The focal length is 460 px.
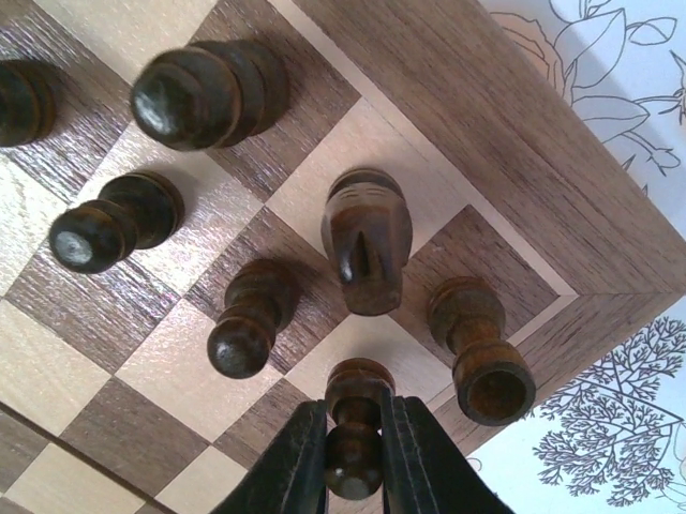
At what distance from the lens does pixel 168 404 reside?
117 mm

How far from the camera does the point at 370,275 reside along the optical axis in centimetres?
6.2

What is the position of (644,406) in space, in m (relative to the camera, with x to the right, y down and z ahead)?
(0.095, 0.047, 0.140)

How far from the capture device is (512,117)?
89mm

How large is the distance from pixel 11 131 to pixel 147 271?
3.7 cm

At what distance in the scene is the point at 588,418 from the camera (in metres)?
0.14

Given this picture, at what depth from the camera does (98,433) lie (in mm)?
121

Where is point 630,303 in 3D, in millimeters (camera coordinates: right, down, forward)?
(65, 11, 101)

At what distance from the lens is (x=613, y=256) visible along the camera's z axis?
0.10 meters

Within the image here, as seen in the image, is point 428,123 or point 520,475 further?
point 520,475

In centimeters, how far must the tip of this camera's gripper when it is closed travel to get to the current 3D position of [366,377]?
1.0

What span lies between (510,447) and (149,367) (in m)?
0.11

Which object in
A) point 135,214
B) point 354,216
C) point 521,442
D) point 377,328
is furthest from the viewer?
point 521,442

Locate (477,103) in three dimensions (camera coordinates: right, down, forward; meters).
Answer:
(0.026, -0.030, 0.088)

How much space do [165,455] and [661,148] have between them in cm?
15.1

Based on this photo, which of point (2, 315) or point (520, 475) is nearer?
point (2, 315)

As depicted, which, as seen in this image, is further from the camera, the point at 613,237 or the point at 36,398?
the point at 36,398

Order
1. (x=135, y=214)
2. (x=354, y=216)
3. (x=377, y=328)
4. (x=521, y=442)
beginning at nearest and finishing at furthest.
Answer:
1. (x=354, y=216)
2. (x=135, y=214)
3. (x=377, y=328)
4. (x=521, y=442)

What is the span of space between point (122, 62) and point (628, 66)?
0.365ft

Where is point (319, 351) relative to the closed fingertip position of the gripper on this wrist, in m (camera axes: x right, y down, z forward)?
(-0.010, -0.012, 0.015)

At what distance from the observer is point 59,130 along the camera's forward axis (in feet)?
0.31

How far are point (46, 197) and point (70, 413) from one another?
5.8cm

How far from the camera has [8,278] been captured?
0.11 metres

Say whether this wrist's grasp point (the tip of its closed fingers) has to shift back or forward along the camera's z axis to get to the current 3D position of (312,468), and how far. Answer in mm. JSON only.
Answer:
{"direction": "back", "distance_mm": 25}

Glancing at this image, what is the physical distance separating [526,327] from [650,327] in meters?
0.05

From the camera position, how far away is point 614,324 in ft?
0.34

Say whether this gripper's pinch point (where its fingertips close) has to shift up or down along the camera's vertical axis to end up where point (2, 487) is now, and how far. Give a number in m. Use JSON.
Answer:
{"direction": "down", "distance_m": 0.031}
